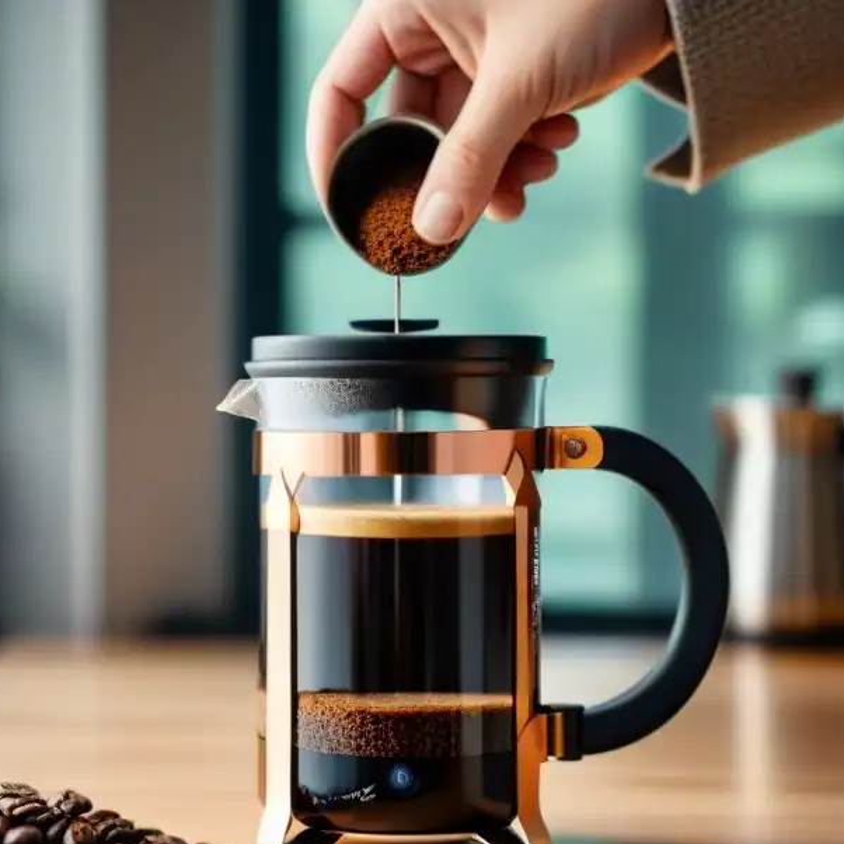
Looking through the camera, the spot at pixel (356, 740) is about 34.3 in away.
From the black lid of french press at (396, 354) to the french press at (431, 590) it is 3.2 in.
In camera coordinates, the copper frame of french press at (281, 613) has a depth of 35.0 in.
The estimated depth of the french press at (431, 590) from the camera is 34.5 in.
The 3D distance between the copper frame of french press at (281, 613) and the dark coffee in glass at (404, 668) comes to 1.8 in.
